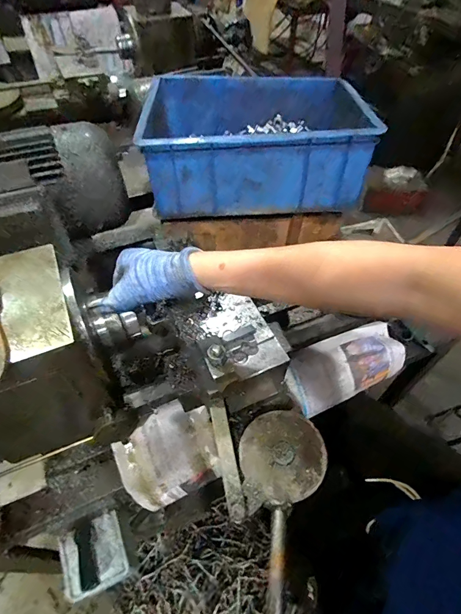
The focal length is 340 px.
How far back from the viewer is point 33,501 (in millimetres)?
516

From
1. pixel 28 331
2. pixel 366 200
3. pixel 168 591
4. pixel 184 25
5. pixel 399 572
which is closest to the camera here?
pixel 28 331

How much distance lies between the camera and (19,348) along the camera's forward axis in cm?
32.6

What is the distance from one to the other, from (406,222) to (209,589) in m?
2.148

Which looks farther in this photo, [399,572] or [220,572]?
[220,572]

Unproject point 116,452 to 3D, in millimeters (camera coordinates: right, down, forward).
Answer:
(-176, 226, 523)

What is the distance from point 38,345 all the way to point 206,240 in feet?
1.385

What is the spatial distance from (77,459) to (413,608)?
0.474 m

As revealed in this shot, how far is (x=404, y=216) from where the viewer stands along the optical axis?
2.148 metres

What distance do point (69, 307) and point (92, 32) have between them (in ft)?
8.757

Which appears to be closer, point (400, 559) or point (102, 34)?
point (400, 559)

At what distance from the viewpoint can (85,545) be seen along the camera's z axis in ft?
1.649

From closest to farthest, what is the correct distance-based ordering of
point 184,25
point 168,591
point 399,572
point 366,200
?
point 399,572
point 168,591
point 184,25
point 366,200

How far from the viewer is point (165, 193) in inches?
24.49

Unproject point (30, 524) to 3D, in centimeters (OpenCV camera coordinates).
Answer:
(-29.8, 32.6, 50.3)

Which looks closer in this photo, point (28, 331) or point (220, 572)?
point (28, 331)

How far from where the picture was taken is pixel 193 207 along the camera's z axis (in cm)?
63.8

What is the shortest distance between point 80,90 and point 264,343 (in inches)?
39.77

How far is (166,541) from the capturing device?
98.2 cm

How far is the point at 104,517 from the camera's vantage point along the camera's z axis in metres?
0.533

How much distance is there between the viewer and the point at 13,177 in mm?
570

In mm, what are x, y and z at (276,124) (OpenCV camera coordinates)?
(101, -395, 771)

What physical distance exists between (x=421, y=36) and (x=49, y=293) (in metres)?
2.261
